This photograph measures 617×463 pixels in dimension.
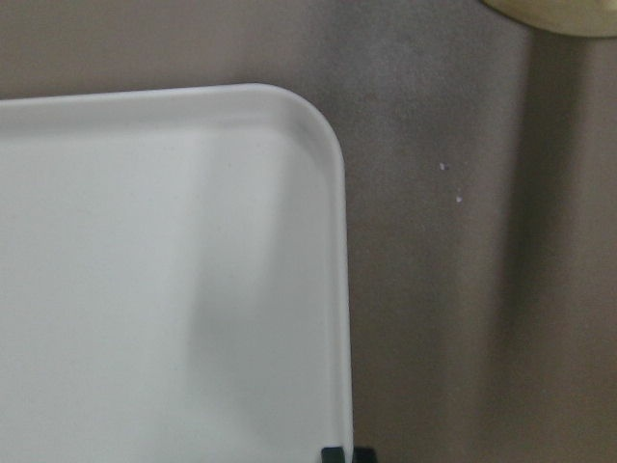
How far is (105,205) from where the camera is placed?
18.5 centimetres

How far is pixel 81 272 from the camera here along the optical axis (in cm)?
18.4

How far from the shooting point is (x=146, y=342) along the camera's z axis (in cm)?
18.0

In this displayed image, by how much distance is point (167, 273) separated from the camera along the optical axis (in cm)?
18.2

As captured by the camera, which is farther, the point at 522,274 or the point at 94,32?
the point at 94,32

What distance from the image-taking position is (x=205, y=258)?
7.14 inches

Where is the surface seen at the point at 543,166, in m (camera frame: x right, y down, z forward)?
(0.096, -0.026, 0.183)

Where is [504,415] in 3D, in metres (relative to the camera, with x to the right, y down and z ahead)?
(0.075, 0.072, 0.172)

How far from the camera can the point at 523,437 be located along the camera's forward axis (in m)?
0.171

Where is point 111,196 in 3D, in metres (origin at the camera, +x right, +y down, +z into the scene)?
(-0.083, -0.014, 0.186)

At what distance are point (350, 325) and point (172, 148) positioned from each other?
0.340 ft

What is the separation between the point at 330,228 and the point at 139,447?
0.378 ft

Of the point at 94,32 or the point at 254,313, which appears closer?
the point at 254,313

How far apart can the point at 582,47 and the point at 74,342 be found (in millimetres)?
245

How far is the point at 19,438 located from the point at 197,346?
0.081 metres

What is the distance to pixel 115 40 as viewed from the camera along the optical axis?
0.659 feet

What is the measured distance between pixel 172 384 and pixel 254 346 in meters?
0.036

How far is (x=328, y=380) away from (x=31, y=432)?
0.122 m

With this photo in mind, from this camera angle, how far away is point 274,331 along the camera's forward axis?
0.177 meters

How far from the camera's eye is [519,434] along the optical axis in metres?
0.171

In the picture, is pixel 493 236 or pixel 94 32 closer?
pixel 493 236
